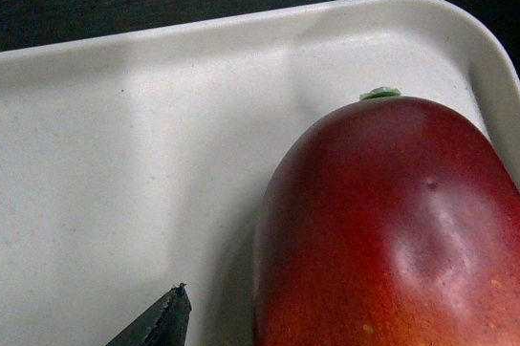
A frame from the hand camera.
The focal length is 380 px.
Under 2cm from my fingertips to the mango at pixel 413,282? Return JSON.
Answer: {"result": false}
